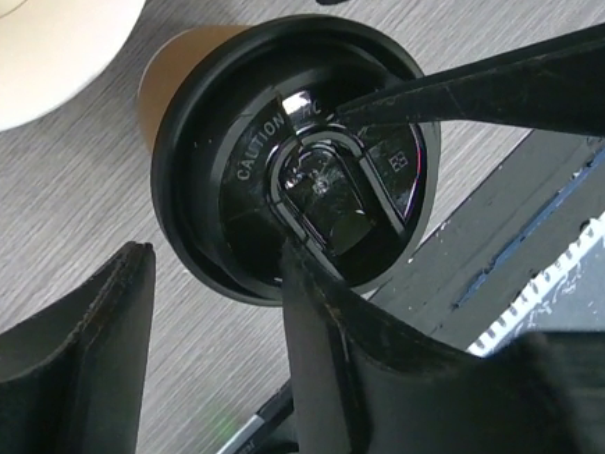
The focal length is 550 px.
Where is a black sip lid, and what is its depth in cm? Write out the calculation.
Position in the image: (256, 165)
Edges: (152, 181), (439, 136)
Span in pixels = √((439 − 152)² + (181 − 136)²) = 291 px
True span ≈ 8.2 cm
Distance from the camera = focal length × true span ÷ span in pixels = 550 × 8.2 ÷ 291 = 15.5 cm
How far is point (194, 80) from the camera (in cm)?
14.0
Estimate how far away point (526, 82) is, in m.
0.090
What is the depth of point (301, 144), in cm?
14.3
